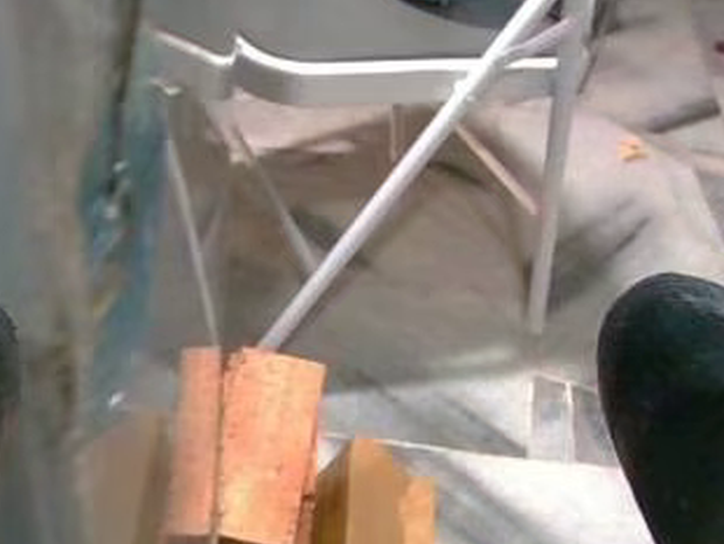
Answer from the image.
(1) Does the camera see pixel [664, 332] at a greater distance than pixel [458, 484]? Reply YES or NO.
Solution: NO
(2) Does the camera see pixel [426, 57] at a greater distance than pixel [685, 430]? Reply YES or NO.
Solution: YES
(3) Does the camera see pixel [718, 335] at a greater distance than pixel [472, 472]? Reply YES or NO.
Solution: NO
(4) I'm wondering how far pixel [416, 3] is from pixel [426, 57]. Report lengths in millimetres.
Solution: About 108 mm
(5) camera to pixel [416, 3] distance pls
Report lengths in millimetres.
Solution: About 987 mm
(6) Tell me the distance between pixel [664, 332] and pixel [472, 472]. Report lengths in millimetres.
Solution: About 980 mm
